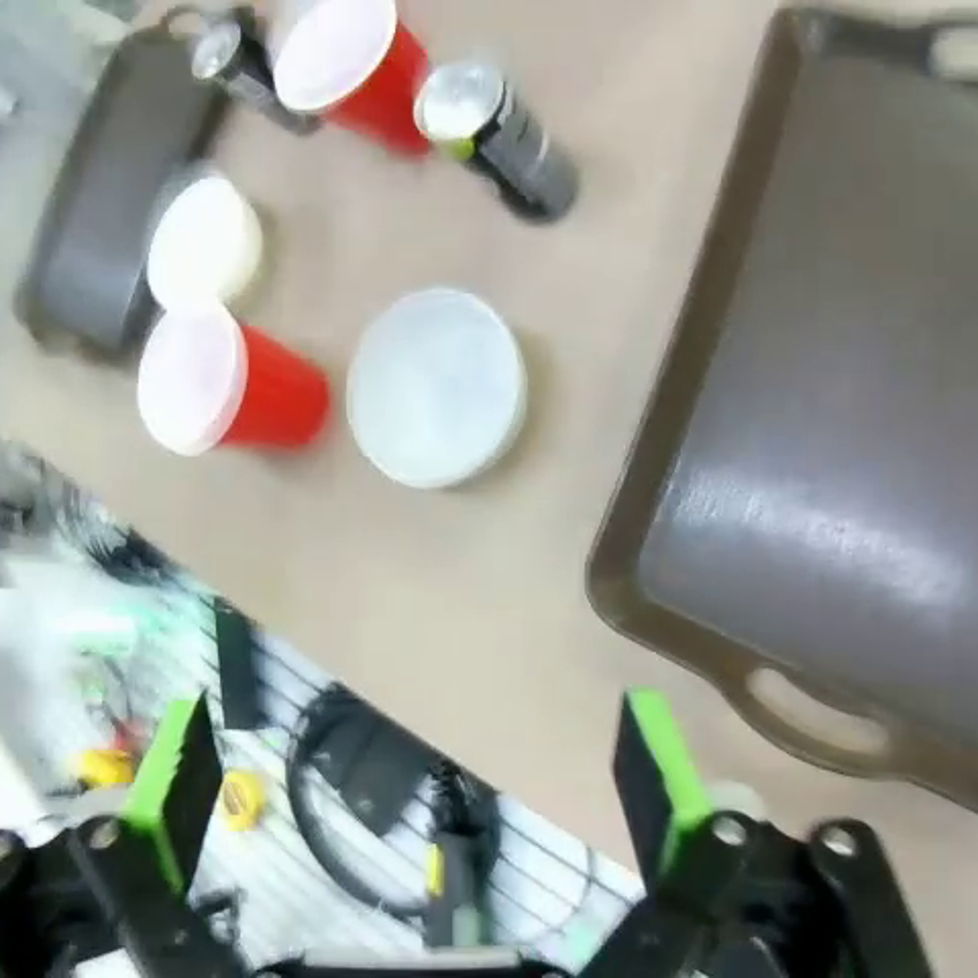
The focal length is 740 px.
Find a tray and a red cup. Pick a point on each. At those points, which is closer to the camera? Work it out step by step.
Tray: pixel (153, 117), depth ≈ 68.3 cm
Red cup: pixel (221, 382), depth ≈ 44.2 cm
Depths: 44.2 < 68.3
Closer to the camera: red cup
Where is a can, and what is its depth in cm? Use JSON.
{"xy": [469, 113], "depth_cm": 33.9}
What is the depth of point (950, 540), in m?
0.291
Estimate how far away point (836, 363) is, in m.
0.332
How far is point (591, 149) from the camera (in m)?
0.420
